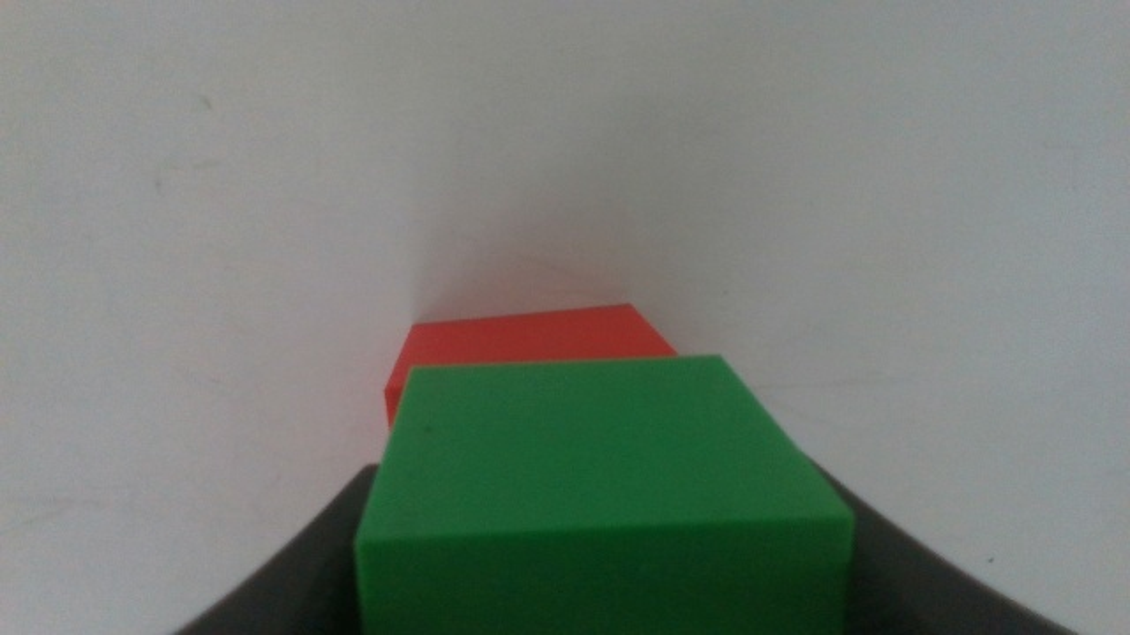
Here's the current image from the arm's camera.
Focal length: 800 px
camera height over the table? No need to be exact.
The camera is at 18 centimetres.
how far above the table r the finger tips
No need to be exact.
The drop is 7 centimetres.
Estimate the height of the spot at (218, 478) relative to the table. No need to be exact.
It's 0 centimetres up.
